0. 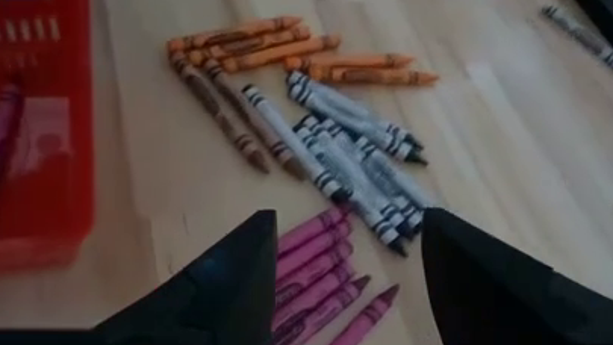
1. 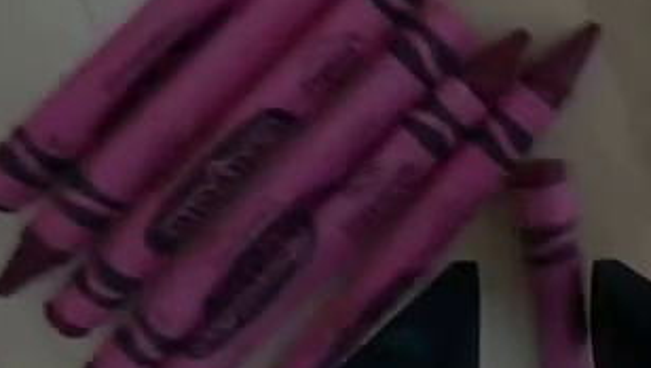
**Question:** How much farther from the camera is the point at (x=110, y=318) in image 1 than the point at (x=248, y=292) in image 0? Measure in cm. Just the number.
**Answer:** 3.9

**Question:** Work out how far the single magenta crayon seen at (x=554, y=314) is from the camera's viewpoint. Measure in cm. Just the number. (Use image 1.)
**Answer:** 10.7

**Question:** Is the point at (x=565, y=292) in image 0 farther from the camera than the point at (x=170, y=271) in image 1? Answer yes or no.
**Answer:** no

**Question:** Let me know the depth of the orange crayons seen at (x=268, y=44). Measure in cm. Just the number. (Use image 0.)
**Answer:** 30.2

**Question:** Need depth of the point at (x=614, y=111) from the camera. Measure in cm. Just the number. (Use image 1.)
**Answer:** 10.1

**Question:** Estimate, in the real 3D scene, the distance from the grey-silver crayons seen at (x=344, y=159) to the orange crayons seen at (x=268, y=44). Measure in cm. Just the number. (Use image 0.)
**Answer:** 9.1

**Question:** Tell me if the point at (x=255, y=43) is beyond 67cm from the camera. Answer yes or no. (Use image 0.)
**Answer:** no

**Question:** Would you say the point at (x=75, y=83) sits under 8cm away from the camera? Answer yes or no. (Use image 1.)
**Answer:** no

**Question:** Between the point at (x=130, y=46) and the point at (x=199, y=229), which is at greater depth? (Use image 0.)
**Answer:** point at (x=130, y=46)

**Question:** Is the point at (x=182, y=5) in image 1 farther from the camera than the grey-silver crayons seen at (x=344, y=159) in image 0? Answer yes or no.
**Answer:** no

